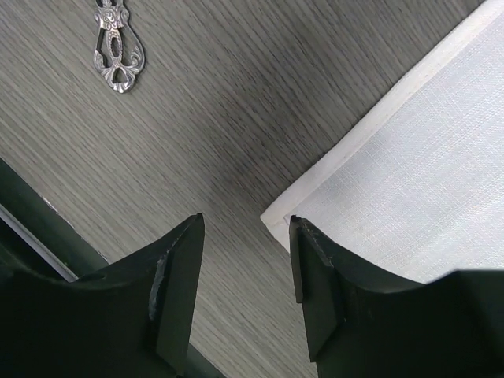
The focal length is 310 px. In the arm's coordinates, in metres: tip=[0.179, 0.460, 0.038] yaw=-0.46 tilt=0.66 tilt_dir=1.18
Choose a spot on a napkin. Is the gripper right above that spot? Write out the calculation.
Napkin: pixel (417, 150)
Where the gripper would land: (250, 213)
Gap right in the image ≈ 0.085 m
Gap up in the image ≈ 0.035 m
Image right, in the arm's axes = (cos(yaw), sin(yaw)) = (cos(-0.46), sin(-0.46)) = (0.896, -0.444)
Image up, in the arm's axes = (-sin(yaw), cos(yaw)) = (0.444, 0.896)
Move = gap right × image right + gap up × image up = 0.085 × (0.896, -0.444) + 0.035 × (0.444, 0.896) = (0.092, -0.006) m
New position = tip + move = (0.179, 0.460) + (0.092, -0.006) = (0.271, 0.454) m
Length of the move = √(0.092² + (-0.006)²) = 0.092 m
Lined up (within 0.02 m)? 0.092 ≥ 0.02, so no
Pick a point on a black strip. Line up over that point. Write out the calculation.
Black strip: pixel (31, 228)
Where the gripper would land: (250, 213)
Gap right in the image ≈ -0.133 m
Gap up in the image ≈ -0.015 m
Image right, in the arm's axes = (cos(yaw), sin(yaw)) = (cos(-0.46), sin(-0.46)) = (0.896, -0.444)
Image up, in the arm's axes = (-sin(yaw), cos(yaw)) = (0.444, 0.896)
Move = gap right × image right + gap up × image up = -0.133 × (0.896, -0.444) + (-0.015) × (0.444, 0.896) = (-0.126, 0.046) m
New position = tip + move = (0.179, 0.460) + (-0.126, 0.046) = (0.053, 0.506) m
Length of the move = √((-0.126)² + 0.046²) = 0.134 m
Lined up before the move (within 0.02 m)? 0.134 ≥ 0.02, so no
